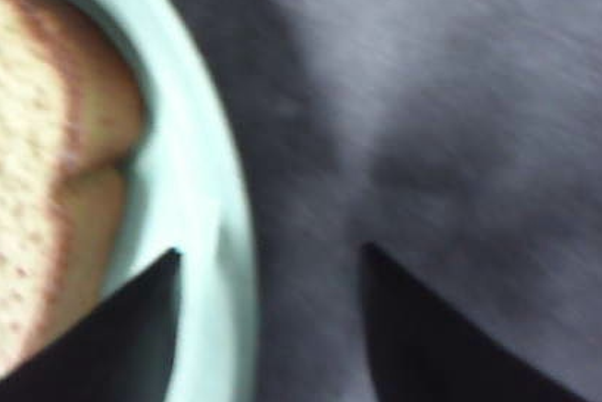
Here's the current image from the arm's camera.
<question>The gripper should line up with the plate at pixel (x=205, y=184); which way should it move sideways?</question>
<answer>left</answer>
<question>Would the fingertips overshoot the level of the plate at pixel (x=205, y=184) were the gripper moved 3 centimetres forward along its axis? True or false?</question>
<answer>true</answer>
